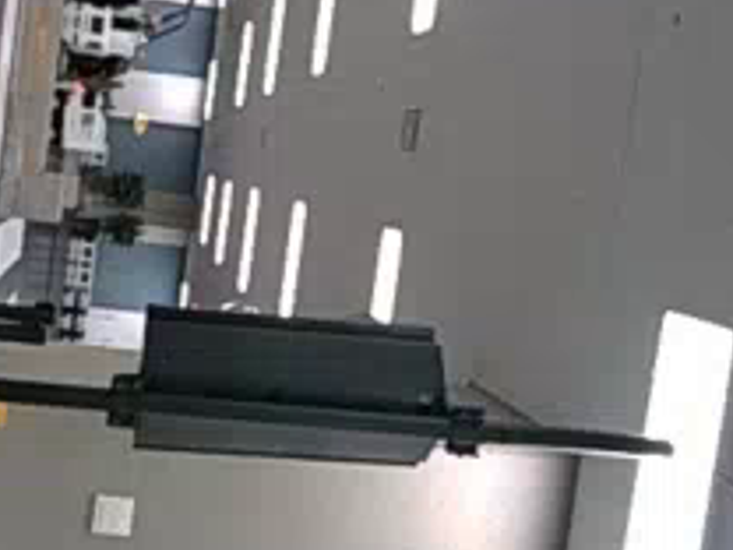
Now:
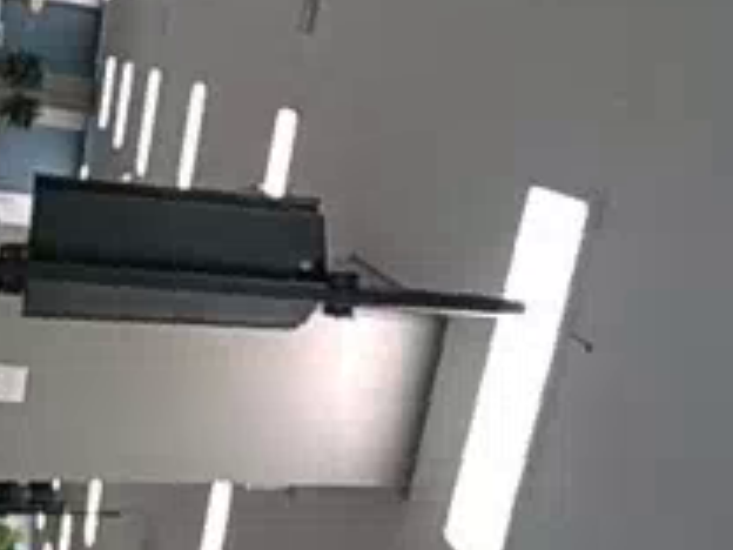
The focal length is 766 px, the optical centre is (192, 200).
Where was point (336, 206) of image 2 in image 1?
[450, 333]
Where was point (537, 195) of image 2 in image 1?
[673, 321]
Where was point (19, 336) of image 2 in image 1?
[129, 466]
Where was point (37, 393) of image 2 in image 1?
[144, 526]
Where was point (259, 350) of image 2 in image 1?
[378, 486]
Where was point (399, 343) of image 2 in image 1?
[531, 484]
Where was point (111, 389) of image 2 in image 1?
[219, 524]
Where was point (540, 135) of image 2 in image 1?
[672, 257]
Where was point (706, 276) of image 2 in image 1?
out of view
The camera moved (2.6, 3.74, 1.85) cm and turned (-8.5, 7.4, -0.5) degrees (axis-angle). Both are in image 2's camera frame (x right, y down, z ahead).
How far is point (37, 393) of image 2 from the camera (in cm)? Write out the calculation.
In image 1: (144, 526)
Lens distortion: small
With the camera's turn undone = (144, 526) rotated by (8.5, -7.4, 0.5) degrees = (46, 402)
Shift in x = 46 - 37 = 9 px, too small to triangulate
Estimated depth ≈ 246.6 cm
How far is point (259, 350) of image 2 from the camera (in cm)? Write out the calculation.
In image 1: (378, 486)
Lens distortion: small
With the camera's turn undone = (378, 486) rotated by (8.5, -7.4, 0.5) degrees = (268, 359)
Shift in x = 268 - 259 = 9 px, too small to triangulate
Estimated depth ≈ 260.0 cm
